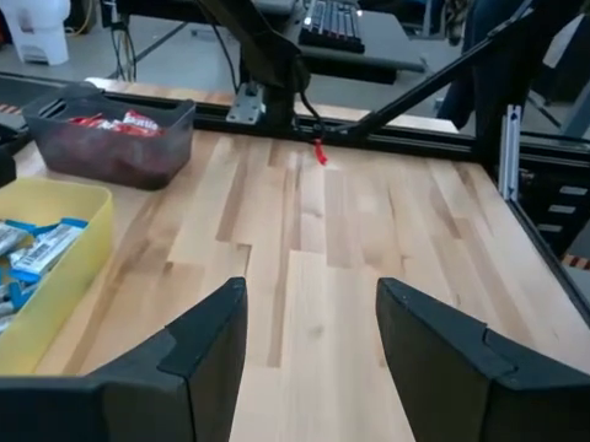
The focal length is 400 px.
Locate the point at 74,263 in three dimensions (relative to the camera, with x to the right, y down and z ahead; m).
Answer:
(-0.194, 0.037, 0.339)

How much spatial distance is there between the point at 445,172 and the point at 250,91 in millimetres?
378

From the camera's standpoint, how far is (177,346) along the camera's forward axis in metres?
0.066

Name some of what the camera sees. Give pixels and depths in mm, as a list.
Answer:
- loose red candy (318, 152): 658 mm
- dark tray (114, 155): 493 mm

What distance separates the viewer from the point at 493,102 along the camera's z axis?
64.6 centimetres

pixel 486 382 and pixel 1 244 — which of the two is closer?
pixel 486 382

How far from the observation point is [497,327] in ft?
1.337

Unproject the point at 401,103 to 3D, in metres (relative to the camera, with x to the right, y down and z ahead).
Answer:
(0.172, -0.190, 0.654)

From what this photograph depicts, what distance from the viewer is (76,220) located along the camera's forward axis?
410mm

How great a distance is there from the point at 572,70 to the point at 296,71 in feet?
11.535

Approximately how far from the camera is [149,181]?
513 mm

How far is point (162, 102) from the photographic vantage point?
0.696 meters

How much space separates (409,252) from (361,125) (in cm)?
27.7

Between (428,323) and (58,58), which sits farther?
(58,58)

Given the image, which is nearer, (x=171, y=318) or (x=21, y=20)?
(x=171, y=318)

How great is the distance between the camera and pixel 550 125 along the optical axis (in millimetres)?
3082

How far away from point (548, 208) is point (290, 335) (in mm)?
604

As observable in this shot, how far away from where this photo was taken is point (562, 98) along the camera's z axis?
10.916 feet
